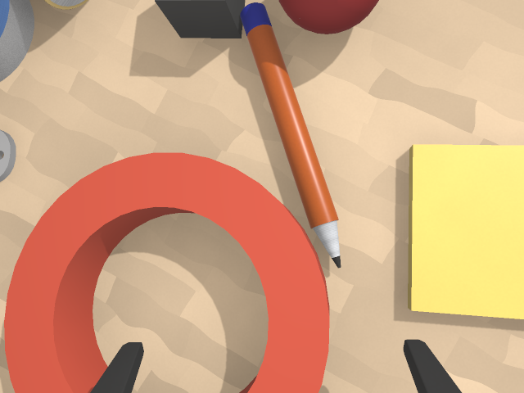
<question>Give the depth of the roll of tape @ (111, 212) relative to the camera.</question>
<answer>14.2 cm</answer>
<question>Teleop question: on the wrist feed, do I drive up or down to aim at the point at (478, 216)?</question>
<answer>Up</answer>
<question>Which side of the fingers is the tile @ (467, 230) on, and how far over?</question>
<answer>Right: 6.7 cm</answer>
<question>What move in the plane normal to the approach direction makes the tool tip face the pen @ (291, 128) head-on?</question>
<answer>Right: 0.7 cm, then up: 4.2 cm</answer>
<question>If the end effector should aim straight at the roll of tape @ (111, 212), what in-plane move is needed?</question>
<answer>Left: 5.6 cm, then up: 1.8 cm</answer>
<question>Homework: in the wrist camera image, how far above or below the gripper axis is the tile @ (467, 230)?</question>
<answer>Up: 1.5 cm</answer>
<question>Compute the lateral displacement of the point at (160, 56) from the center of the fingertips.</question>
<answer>Left: 4.7 cm</answer>
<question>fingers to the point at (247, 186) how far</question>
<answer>5.1 cm</answer>
